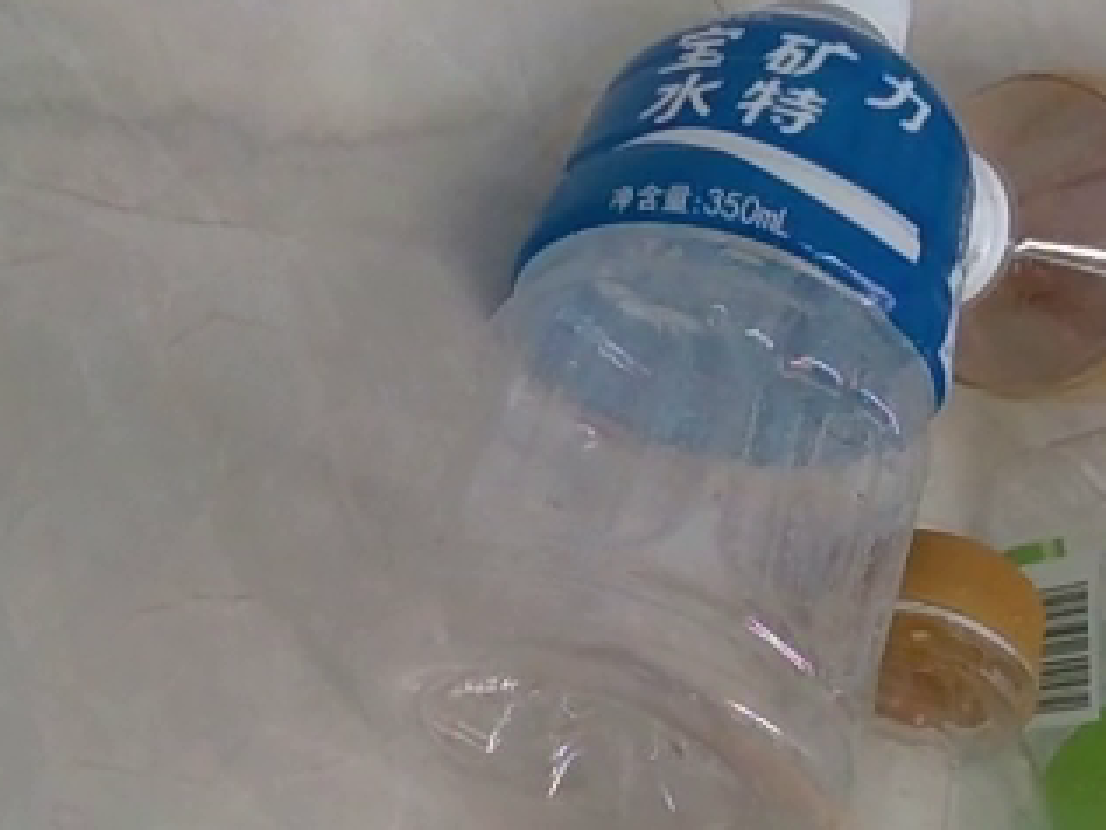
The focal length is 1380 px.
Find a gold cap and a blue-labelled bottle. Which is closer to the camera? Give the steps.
Gold cap: pixel (957, 572), depth ≈ 22.5 cm
Blue-labelled bottle: pixel (670, 562), depth ≈ 16.9 cm
Depths: 16.9 < 22.5
Closer to the camera: blue-labelled bottle
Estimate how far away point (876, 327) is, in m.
0.190
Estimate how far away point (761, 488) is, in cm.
17.8
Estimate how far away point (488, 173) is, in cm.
23.8
